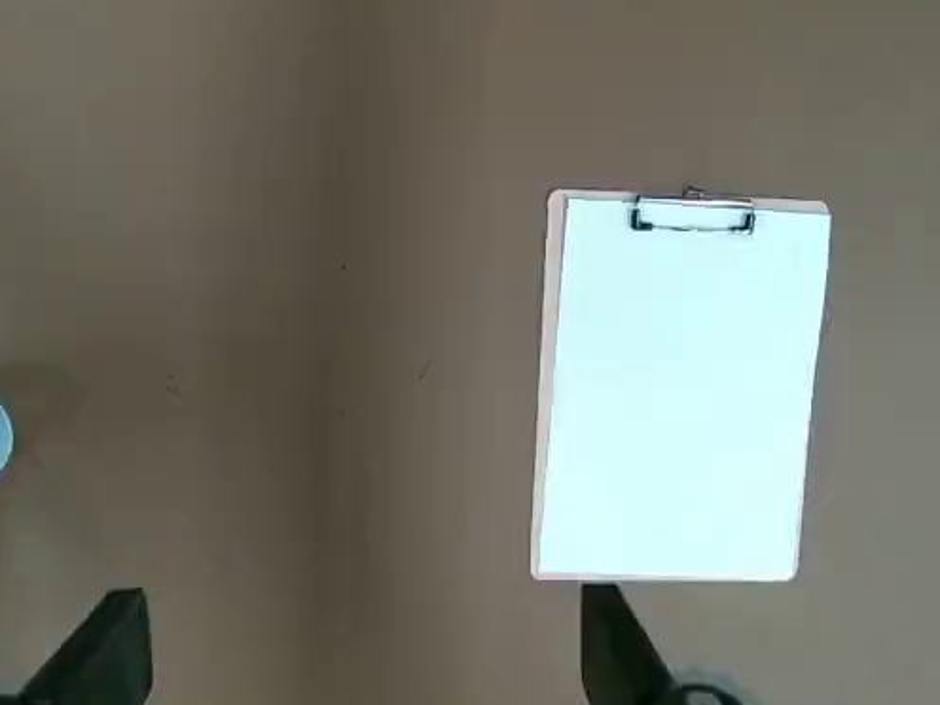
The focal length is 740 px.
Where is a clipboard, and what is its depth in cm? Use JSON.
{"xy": [685, 300], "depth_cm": 57.8}
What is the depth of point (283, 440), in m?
0.571
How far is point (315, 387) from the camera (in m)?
0.569
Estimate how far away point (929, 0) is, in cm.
56.6
